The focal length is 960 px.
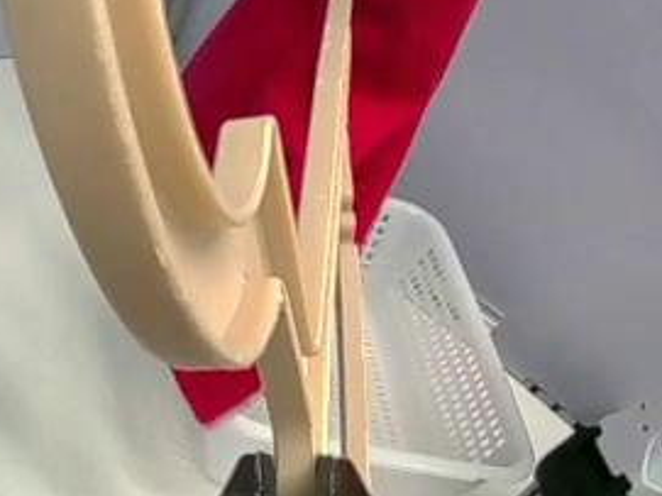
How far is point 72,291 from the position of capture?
31.61 inches

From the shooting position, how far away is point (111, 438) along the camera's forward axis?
0.69 meters

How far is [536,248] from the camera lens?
1.02 meters

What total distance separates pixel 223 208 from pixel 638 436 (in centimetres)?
62.9

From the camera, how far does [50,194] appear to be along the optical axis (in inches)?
35.43

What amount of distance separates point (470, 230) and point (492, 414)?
0.33 metres

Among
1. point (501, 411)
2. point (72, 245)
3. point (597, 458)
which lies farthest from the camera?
point (72, 245)

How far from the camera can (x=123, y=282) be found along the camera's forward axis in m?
0.07

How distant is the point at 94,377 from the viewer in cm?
73.6

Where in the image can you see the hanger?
(120,150)

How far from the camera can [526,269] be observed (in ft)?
3.40

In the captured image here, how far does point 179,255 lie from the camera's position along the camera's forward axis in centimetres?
7.6

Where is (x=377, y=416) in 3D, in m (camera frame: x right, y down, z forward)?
(0.041, 0.150, 0.837)

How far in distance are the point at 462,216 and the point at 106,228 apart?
1009mm

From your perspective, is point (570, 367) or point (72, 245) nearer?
point (72, 245)

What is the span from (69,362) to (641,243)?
570 mm

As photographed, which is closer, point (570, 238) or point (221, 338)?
point (221, 338)

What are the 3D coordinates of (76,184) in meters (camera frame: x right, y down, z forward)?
(-0.018, -0.004, 0.067)
